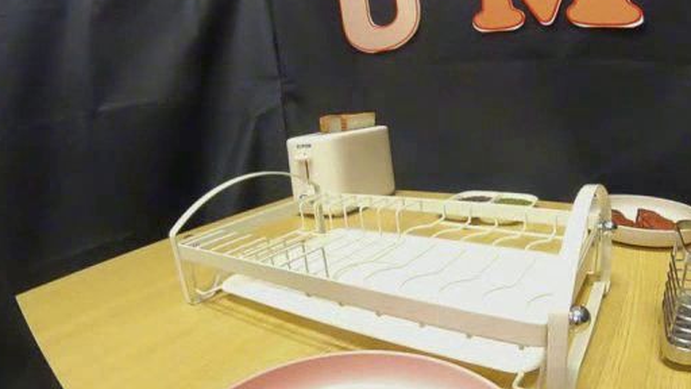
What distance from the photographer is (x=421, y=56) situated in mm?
959

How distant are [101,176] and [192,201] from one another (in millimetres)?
269

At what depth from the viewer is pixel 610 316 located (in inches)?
12.90

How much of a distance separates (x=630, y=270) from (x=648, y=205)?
0.842 ft

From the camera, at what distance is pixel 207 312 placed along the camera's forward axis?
435 millimetres

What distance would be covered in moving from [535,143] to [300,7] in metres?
0.812

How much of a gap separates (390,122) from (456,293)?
0.730 meters

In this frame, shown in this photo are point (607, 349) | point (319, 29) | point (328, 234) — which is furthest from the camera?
point (319, 29)

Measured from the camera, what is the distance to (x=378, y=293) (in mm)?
273

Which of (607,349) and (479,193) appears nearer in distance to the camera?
(607,349)

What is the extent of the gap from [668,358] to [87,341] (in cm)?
54.3

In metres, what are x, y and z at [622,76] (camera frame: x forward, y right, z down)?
(0.659, 0.483, -0.268)

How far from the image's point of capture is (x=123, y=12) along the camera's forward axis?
3.180ft

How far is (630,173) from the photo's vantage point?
2.243 feet

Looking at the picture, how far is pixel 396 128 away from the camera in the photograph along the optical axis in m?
1.057

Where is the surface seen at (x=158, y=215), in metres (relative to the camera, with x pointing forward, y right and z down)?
(1.084, -0.488, 0.046)

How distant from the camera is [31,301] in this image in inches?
21.23

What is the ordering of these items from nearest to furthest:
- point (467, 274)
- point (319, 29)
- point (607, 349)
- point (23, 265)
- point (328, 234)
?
point (607, 349) < point (467, 274) < point (328, 234) < point (23, 265) < point (319, 29)

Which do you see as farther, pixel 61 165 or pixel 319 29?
pixel 319 29

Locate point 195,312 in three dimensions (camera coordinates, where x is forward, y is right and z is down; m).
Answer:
(0.436, -0.163, 0.138)

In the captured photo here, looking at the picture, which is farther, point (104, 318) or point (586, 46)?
point (586, 46)

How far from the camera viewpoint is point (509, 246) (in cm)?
51.7

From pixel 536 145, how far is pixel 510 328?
0.689 meters
